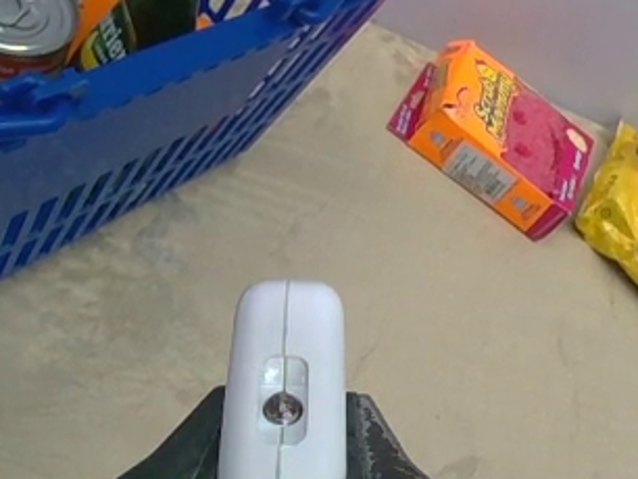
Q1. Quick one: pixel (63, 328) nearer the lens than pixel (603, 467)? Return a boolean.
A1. true

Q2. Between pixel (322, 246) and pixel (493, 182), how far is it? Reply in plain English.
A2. In the real scene, pixel (493, 182) and pixel (322, 246) are separated by 160 millimeters, point to point.

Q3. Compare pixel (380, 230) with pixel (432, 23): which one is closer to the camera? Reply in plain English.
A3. In this photo, of pixel (380, 230) and pixel (432, 23), the one closer to the camera is pixel (380, 230).

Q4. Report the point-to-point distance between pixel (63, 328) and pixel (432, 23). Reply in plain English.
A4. The segment joining pixel (63, 328) and pixel (432, 23) has a length of 416 millimeters.

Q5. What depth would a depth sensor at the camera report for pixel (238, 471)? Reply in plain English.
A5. In this image, the depth of pixel (238, 471) is roughly 103 millimeters.

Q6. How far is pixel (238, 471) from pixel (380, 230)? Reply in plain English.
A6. The actual distance between pixel (238, 471) and pixel (380, 230) is close to 475 millimeters.

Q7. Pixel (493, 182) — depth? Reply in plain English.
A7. Seen from the camera, pixel (493, 182) lies at a depth of 620 millimeters.

